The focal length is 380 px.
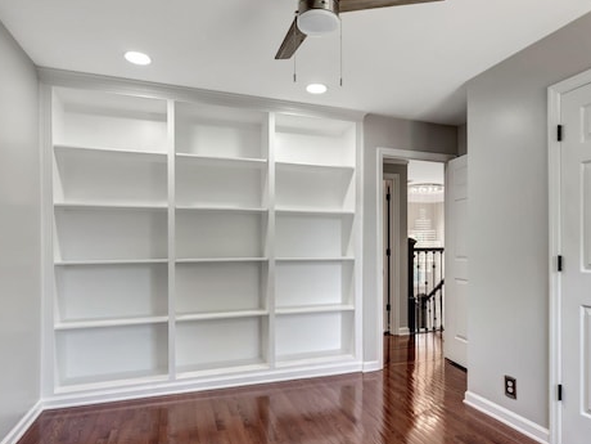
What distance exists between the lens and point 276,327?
3644 mm

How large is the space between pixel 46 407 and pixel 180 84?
2596 mm

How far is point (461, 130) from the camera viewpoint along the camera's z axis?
13.2 ft

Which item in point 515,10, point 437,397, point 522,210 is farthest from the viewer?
point 437,397

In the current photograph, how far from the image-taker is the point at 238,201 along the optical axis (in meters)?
3.61

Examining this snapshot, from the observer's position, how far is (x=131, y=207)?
3053 millimetres

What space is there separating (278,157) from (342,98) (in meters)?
0.83

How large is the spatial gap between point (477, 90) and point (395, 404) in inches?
95.3

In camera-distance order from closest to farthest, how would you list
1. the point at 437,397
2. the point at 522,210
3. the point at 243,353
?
the point at 522,210, the point at 437,397, the point at 243,353

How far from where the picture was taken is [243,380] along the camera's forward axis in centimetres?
325

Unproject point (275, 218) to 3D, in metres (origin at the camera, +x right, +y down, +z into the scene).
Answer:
(-0.18, -0.03, 3.63)

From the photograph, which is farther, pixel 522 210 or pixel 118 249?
pixel 118 249

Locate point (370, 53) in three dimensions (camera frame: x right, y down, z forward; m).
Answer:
(0.49, -1.09, 2.54)

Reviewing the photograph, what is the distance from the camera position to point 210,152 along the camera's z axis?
3561 mm

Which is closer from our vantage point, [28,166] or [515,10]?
[515,10]

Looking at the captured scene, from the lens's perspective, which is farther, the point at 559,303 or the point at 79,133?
the point at 79,133

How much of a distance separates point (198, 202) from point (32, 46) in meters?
1.53

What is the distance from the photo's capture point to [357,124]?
12.1 feet

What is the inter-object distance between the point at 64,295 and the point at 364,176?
2.74m

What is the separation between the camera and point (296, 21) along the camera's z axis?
1.70 metres

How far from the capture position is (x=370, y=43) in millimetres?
2412

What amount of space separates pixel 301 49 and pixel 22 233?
6.99 feet

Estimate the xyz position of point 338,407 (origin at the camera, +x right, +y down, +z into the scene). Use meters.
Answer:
(0.32, 1.38, 2.78)
